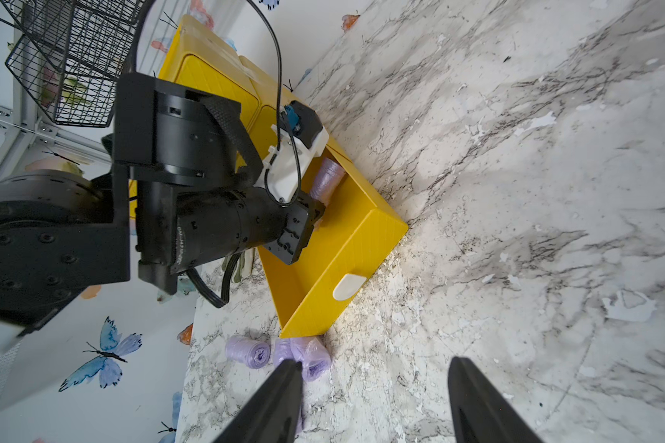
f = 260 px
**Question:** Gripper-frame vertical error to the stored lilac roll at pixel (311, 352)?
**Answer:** Down 171 millimetres

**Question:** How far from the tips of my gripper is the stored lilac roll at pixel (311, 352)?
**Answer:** Roughly 237 millimetres

